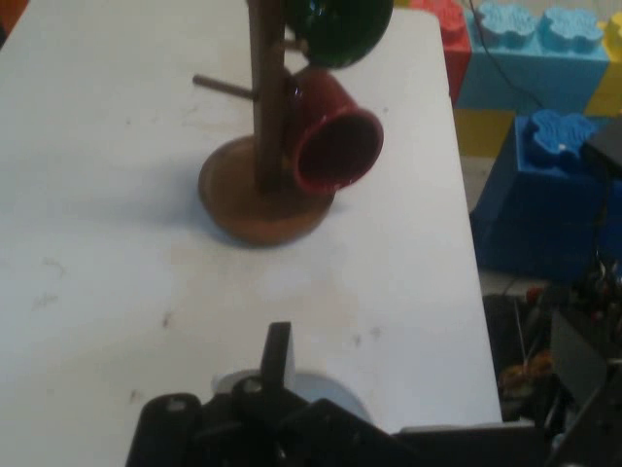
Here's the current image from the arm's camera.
Point (31, 252): less than 1.4 m from camera?
A. No B. Yes

B.

Which has the lower depth value, point (512, 33) or point (414, 357)?
A. point (414, 357) B. point (512, 33)

A.

Which is nearer to the camera, would you say: point (327, 392) or point (104, 94)?
A. point (327, 392) B. point (104, 94)

A.

is point (559, 18) closer than 2 m to the camera
A. No B. Yes

B.

how far between point (559, 18) and point (104, 94)
A. 1.686 m B. 0.972 m C. 2.927 m D. 5.079 m

B.

How far does the camera sit from point (81, 318)?
A. 0.526 m B. 0.940 m C. 1.681 m D. 0.294 m

A.

